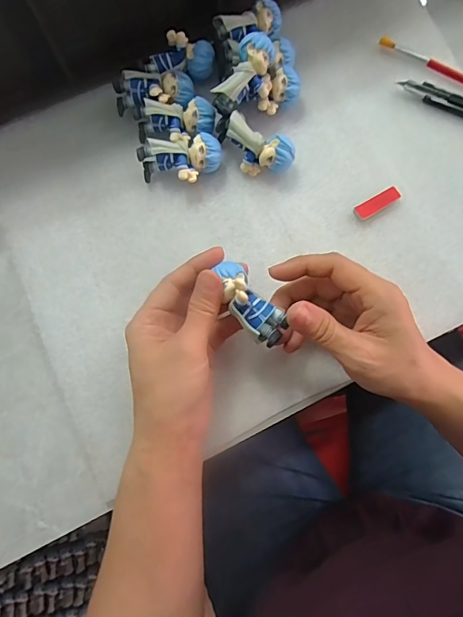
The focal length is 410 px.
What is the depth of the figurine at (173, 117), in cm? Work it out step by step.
Edge pixels: (138, 126), (217, 116)
Actual span: about 6.4 cm
Span in the image = sqrt((217 - 138)^2 + (126 - 116)^2) = 80 px
Distance from the camera = focal length * actual span / span in the image = 410 * 6.4 / 80 = 32.8 cm
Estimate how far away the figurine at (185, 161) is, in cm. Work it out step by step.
Edge pixels: (137, 157), (223, 157)
Actual span: about 6.7 cm
Span in the image = 223 - 137 = 86 px
Distance from the camera = focal length * actual span / span in the image = 410 * 6.7 / 86 = 31.9 cm
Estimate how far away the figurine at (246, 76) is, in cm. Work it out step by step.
Edge pixels: (272, 42), (217, 131)
Actual span: about 7.9 cm
Span in the image = sqrt((272 - 217)^2 + (131 - 42)^2) = 105 px
Distance from the camera = focal length * actual span / span in the image = 410 * 7.9 / 105 = 30.8 cm
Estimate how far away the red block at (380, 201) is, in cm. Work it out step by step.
Edge pixels: (356, 216), (399, 191)
Actual span: about 4.0 cm
Span in the image = sqrt((399 - 356)^2 + (216 - 191)^2) = 50 px
Distance from the camera = focal length * actual span / span in the image = 410 * 4.0 / 50 = 32.8 cm
